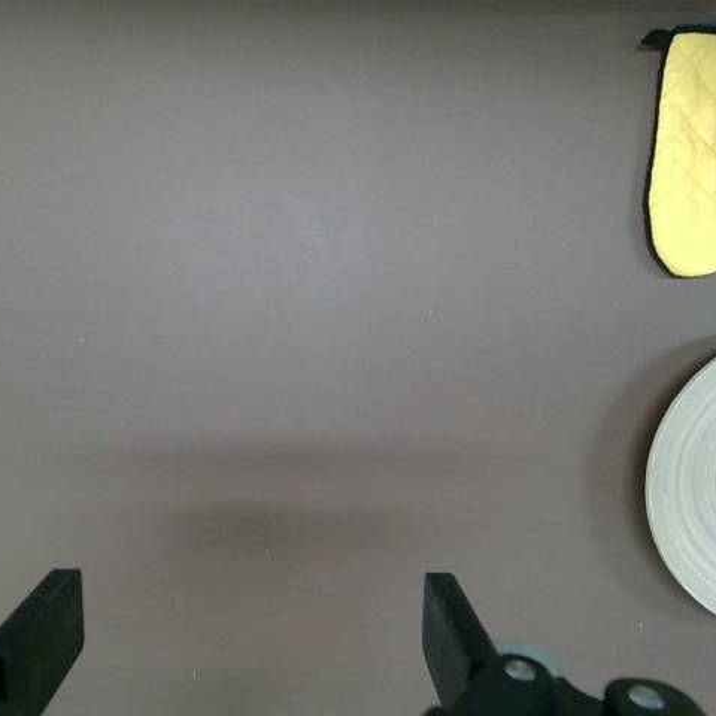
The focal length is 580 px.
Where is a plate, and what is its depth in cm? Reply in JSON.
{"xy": [707, 455], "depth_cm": 55.0}
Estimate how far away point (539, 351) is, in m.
0.562
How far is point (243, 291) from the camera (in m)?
0.560
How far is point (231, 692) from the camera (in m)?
0.587
